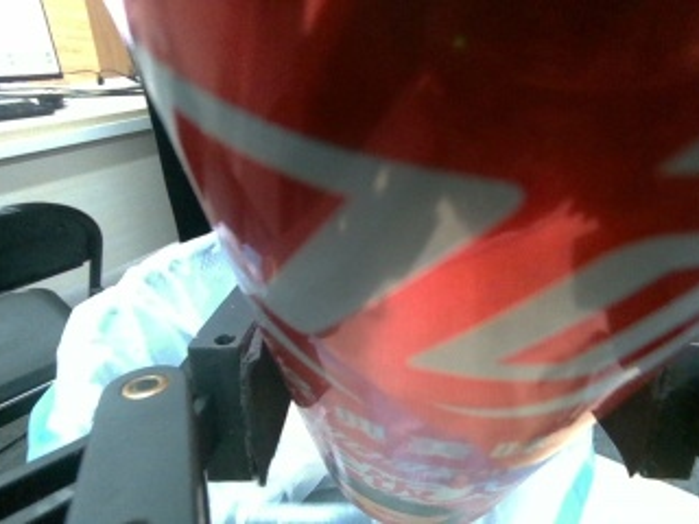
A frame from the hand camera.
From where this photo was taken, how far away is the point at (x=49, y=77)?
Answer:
Depth: 160.6 centimeters.
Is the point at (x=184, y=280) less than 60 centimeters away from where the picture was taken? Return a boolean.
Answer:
true
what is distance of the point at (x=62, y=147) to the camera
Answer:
About 141.5 centimeters.
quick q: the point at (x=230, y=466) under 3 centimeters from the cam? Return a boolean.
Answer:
false
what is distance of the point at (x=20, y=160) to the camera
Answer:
About 133.8 centimeters.
